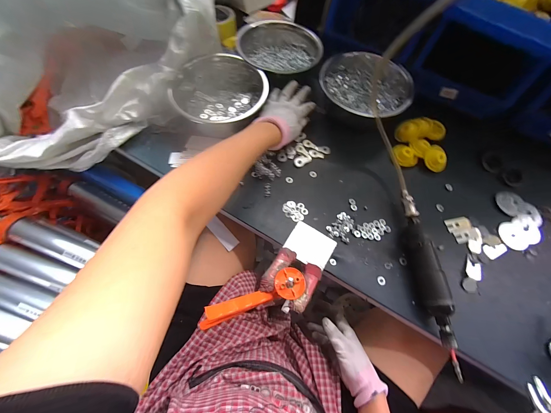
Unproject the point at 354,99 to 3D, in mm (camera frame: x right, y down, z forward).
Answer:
(177, -239, 520)

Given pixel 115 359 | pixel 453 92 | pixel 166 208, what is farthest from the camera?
pixel 453 92

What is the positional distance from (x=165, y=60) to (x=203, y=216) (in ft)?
1.076

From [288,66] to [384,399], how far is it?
2.188 ft

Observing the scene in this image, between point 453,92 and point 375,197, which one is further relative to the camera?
point 453,92

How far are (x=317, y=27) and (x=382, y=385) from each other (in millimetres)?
723

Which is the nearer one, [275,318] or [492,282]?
[492,282]

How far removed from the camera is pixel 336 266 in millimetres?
389

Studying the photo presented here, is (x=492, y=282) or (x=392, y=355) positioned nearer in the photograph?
(x=492, y=282)

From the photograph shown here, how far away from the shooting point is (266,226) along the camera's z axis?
16.38 inches

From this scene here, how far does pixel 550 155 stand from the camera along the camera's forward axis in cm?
48.8

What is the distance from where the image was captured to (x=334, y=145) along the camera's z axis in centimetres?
48.9

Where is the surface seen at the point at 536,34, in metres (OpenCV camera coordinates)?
(0.429, -0.282, 0.381)

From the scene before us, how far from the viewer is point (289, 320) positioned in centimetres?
47.4

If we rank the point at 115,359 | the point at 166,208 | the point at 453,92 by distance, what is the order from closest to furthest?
the point at 115,359 < the point at 166,208 < the point at 453,92

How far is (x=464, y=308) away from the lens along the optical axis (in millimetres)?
371

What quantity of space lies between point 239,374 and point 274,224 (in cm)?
23.4

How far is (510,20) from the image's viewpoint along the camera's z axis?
1.301 feet

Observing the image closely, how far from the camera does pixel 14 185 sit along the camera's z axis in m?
0.572

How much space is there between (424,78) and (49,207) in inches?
36.44

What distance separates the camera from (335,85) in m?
0.516

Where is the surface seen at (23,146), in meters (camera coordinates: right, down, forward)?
(-0.453, -0.108, 0.418)

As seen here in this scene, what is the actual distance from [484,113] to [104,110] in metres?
0.734
